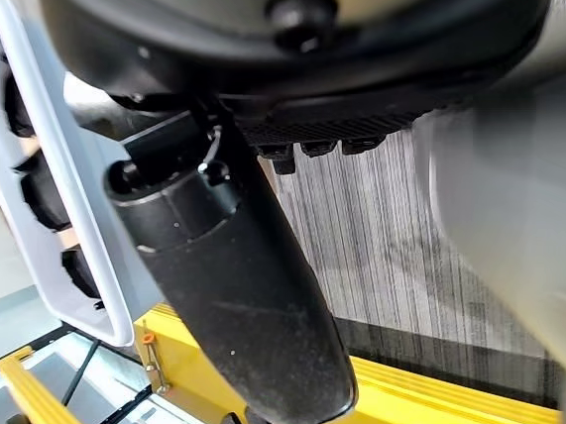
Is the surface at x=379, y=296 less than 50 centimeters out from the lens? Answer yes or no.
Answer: no
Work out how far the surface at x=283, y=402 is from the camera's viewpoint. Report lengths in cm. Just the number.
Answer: 7.7
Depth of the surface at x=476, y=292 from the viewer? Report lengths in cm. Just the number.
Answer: 56.4
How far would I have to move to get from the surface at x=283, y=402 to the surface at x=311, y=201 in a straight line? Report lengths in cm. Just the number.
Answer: 65.2
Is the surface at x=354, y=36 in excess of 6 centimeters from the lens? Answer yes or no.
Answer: no
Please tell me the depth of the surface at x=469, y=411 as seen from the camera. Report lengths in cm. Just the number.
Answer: 46.0
